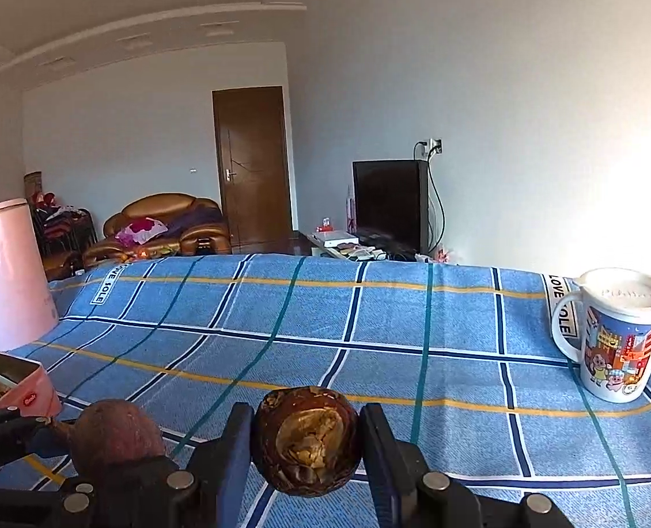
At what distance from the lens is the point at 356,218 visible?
2.245 m

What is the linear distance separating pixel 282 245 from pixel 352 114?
84.92 inches

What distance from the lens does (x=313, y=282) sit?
407 mm

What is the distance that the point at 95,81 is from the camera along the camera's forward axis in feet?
10.906

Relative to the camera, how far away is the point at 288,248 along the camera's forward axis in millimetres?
4203

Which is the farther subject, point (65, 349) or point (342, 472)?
point (65, 349)

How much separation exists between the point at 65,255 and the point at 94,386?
12.193 ft

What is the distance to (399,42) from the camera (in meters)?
1.727

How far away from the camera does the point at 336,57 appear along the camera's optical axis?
2621mm

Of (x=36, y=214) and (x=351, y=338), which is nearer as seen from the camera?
(x=351, y=338)

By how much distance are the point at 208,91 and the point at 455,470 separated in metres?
4.623

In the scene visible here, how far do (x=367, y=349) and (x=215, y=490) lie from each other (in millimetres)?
273

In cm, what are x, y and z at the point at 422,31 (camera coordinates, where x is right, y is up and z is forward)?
(50.9, 122.7, 150.3)

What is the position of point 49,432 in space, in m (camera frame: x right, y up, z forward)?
(-0.137, -0.077, 0.120)

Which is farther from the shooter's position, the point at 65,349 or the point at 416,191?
the point at 416,191

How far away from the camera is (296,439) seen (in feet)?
0.314

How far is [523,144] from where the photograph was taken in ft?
3.639
